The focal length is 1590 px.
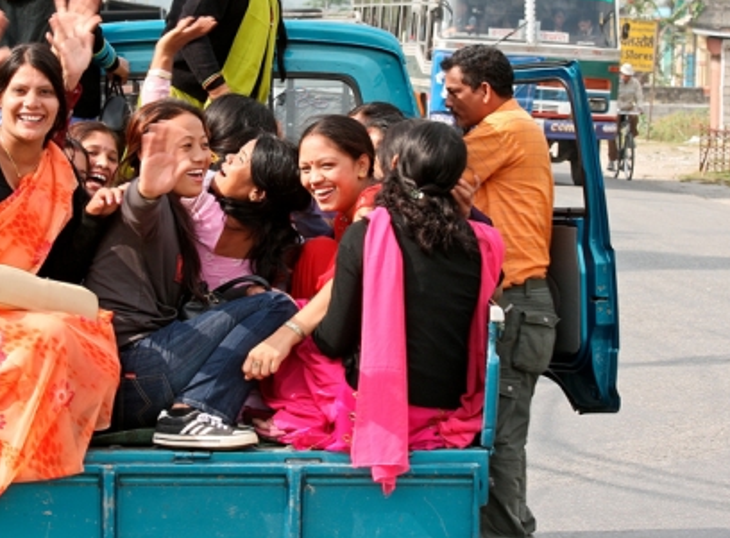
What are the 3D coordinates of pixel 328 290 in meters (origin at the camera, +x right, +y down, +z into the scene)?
(-0.10, 0.06, 4.29)

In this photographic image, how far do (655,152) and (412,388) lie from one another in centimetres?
3557

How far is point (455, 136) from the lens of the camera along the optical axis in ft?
14.5

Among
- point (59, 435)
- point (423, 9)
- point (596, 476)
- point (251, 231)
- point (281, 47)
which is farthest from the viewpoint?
point (423, 9)

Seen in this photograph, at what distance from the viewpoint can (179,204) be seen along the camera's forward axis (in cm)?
441

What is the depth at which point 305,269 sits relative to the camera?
473 centimetres

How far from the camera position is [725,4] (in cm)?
5206

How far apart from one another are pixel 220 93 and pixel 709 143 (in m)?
26.8

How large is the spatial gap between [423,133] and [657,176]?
1059 inches

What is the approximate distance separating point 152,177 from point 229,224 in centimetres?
55

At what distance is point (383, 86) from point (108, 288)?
2.19 metres

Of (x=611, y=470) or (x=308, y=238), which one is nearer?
(x=308, y=238)

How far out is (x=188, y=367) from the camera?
4.16 metres

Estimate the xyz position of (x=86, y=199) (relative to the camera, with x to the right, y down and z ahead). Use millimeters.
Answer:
(-754, -189, 4325)

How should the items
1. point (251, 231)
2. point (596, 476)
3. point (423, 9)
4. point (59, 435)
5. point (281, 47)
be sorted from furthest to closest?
point (423, 9)
point (596, 476)
point (281, 47)
point (251, 231)
point (59, 435)

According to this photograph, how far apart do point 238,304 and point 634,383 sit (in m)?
5.32

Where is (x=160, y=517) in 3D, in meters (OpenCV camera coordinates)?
(-0.49, 0.60, 3.88)

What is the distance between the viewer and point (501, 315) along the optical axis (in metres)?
4.11

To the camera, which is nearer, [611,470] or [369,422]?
[369,422]

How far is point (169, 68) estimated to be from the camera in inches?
200

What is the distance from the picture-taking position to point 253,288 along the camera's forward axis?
4.47 metres

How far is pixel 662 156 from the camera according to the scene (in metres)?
37.6

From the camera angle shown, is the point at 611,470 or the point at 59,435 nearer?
the point at 59,435
